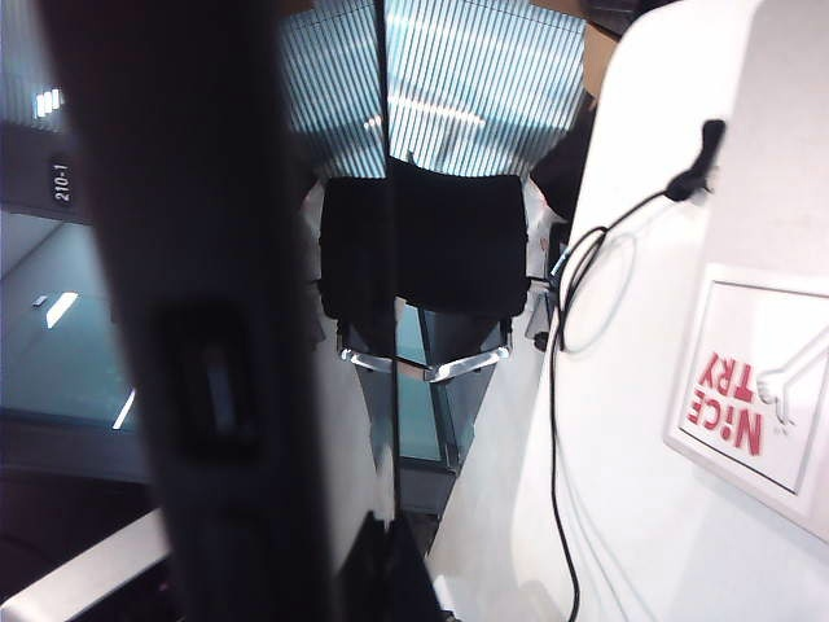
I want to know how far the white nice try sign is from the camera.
About 25.8 centimeters

